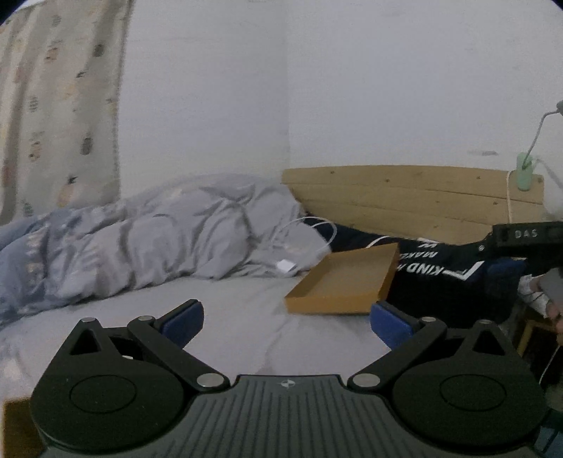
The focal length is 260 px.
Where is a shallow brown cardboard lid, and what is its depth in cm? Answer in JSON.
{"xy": [347, 282], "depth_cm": 68.7}
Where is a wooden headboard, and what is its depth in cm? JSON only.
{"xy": [442, 204], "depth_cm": 78.1}
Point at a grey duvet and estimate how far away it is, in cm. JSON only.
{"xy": [210, 226], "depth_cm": 92.5}
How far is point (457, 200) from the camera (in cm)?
73.0
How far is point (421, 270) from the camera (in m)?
0.577
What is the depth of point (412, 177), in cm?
86.6
